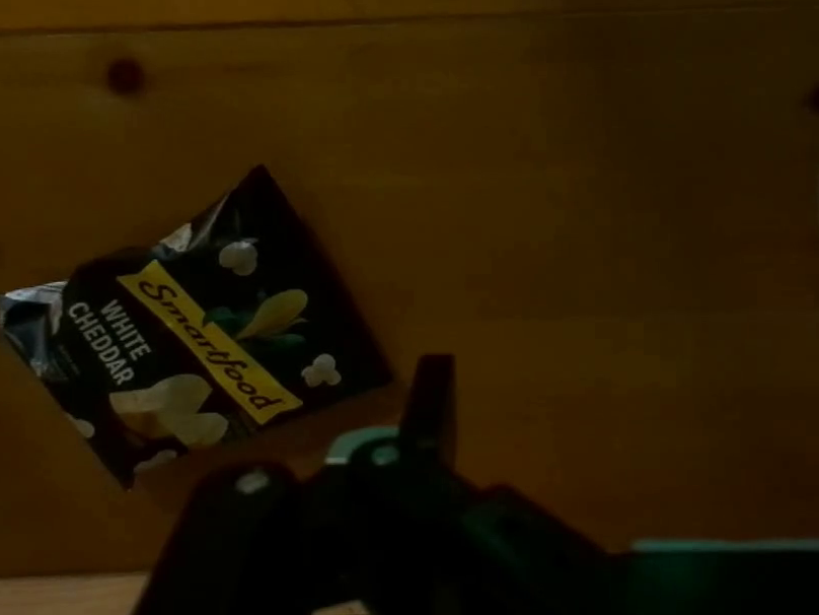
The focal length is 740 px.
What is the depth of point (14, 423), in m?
0.416
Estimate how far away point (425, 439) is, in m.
0.125
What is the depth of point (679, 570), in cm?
9.0
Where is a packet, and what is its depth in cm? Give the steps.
Location: (196, 339)
Edge pixels: (56, 401), (332, 270)
Size in pixels = sqrt((332 - 56)**2 + (401 - 270)**2) = 306 px
True size ~ 14.5 cm
Distance from the camera = focal length * true size / size in pixels = 740 * 14.5 / 306 = 35.1 cm
